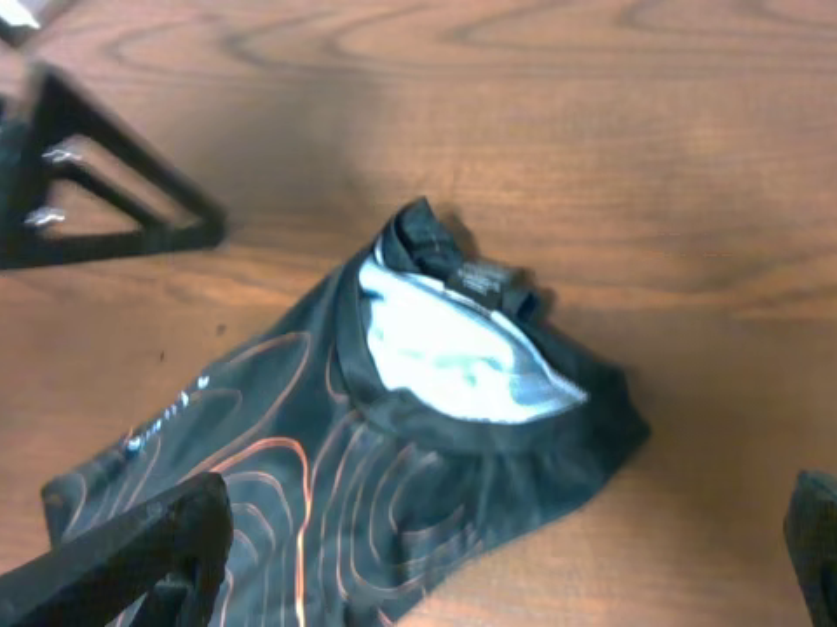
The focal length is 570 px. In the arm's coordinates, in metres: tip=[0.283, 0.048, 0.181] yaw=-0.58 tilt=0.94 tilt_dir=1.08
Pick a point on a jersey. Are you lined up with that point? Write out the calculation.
Jersey: pixel (387, 481)
Spot straight below the gripper: (554, 586)
Error right in the picture ≈ -0.078 m
Error up in the picture ≈ 0.044 m
Picture right, in the arm's axes = (cos(yaw), sin(yaw)) = (cos(-0.58), sin(-0.58)) = (0.836, -0.548)
Picture up, in the arm's axes = (-sin(yaw), cos(yaw)) = (0.548, 0.836)
Move = error right · picture right + error up · picture up = -0.078 · (0.836, -0.548) + 0.044 · (0.548, 0.836) = (-0.041, 0.080) m
Target = tip + move = (0.283, 0.048) + (-0.041, 0.080) = (0.242, 0.128) m
Distance to move = √((-0.041)² + 0.080²) = 0.090 m
Lined up (within 0.02 m)? 0.090 ≥ 0.02, so no
